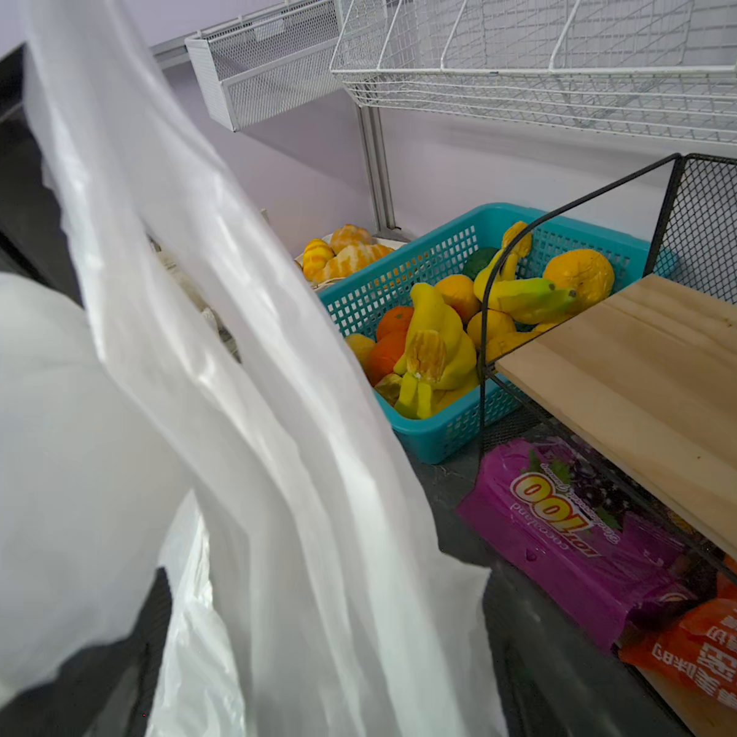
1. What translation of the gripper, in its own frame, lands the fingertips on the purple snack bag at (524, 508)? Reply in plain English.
Shift 15.1 cm to the right, 14.6 cm down and 16.3 cm forward.
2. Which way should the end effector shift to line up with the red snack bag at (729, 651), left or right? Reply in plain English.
Right.
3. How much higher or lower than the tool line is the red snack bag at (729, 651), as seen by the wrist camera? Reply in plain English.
You need 15.4 cm down.
